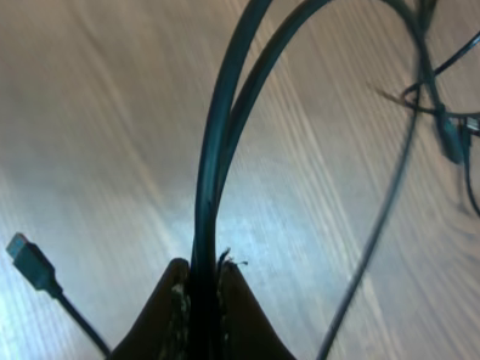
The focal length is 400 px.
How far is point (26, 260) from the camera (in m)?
0.364
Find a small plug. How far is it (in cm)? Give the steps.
Pixel: (33, 264)
Endpoints: (12, 240), (59, 296)
Size in pixels = √((59 − 12)² + (296 − 240)²) = 73 px
Actual size ≈ 6.8 cm
Distance = focal length × actual size ÷ size in pixels = 400 × 6.8 ÷ 73 = 37.3 cm
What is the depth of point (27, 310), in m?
0.362
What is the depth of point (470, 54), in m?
0.426
